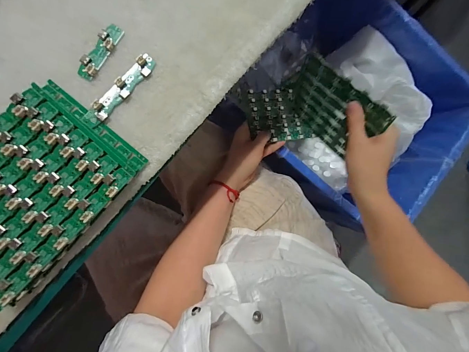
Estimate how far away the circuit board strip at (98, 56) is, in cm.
24.7
